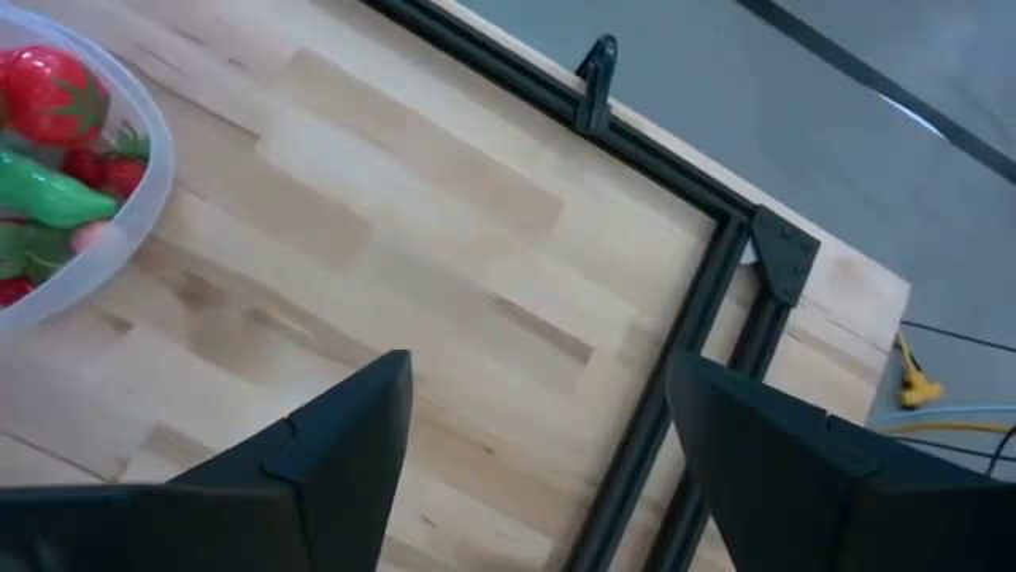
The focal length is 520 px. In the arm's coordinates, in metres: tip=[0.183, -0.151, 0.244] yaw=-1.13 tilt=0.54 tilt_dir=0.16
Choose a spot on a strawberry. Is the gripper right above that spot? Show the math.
Strawberry: pixel (83, 166)
Where the gripper would land: (462, 368)
Offset right in the image ≈ -0.228 m
Offset up in the image ≈ 0.119 m
Image right, in the arm's axes = (cos(yaw), sin(yaw)) = (cos(-1.13), sin(-1.13)) = (0.427, -0.904)
Image up, in the arm's axes = (-sin(yaw), cos(yaw)) = (0.904, 0.427)
Move = offset right · image right + offset up · image up = -0.228 · (0.427, -0.904) + 0.119 · (0.904, 0.427) = (0.010, 0.257) m
Goal = tip + move = (0.183, -0.151) + (0.010, 0.257) = (0.193, 0.106) m
Length of the move = √(0.010² + 0.257²) = 0.257 m
Lined up (within 0.02 m)? 0.257 ≥ 0.02, so no
